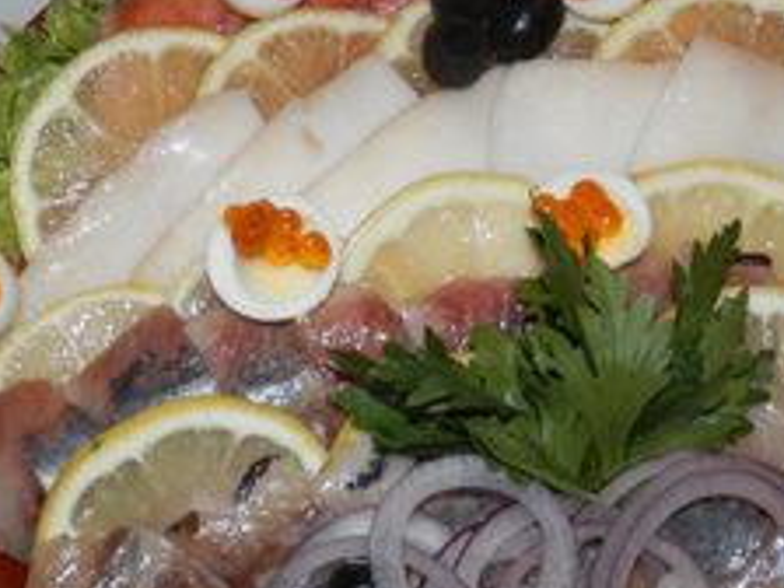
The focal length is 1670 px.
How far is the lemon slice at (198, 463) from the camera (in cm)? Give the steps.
Edges: (34, 537), (325, 443)
Real size ≈ 7.4 cm
Size in the image = √((325 - 34)² + (537 - 443)²) = 306 px
Depth = focal length · real size / size in the image = 1670 · 7.4 / 306 = 40.4 cm
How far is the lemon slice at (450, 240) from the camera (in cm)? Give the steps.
Edges: (340, 264), (533, 216)
Real size ≈ 5.2 cm
Size in the image = √((533 - 340)² + (264 - 216)²) = 199 px
Depth = focal length · real size / size in the image = 1670 · 5.2 / 199 = 43.6 cm
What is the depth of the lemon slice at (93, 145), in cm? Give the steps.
Edges: (16, 242), (226, 38)
Real size ≈ 8.1 cm
Size in the image = √((226 - 16)² + (242 - 38)²) = 293 px
Depth = focal length · real size / size in the image = 1670 · 8.1 / 293 = 46.2 cm
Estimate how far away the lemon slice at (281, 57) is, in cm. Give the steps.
Edges: (202, 97), (347, 10)
Real size ≈ 4.8 cm
Size in the image = √((347 - 202)² + (97 - 10)²) = 169 px
Depth = focal length · real size / size in the image = 1670 · 4.8 / 169 = 47.4 cm
